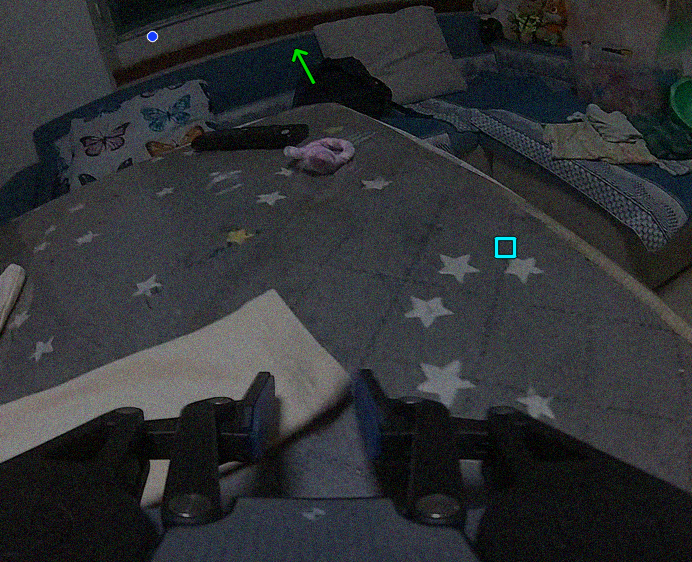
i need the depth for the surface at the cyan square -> Approximately 239mm
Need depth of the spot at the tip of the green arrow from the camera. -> Approximately 1664mm
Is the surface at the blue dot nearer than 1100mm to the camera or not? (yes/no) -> No
